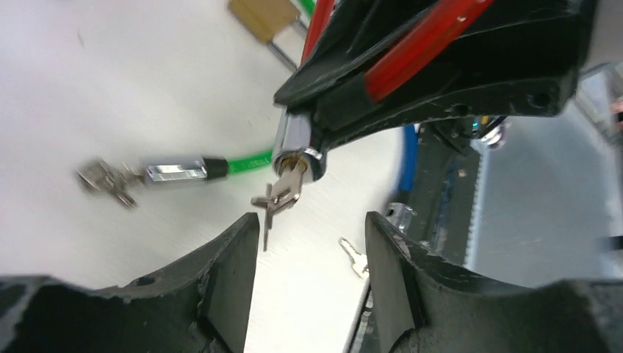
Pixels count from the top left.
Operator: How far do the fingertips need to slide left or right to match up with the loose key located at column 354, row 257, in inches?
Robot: right: 1.5 in
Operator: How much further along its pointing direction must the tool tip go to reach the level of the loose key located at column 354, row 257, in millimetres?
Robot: ~50 mm
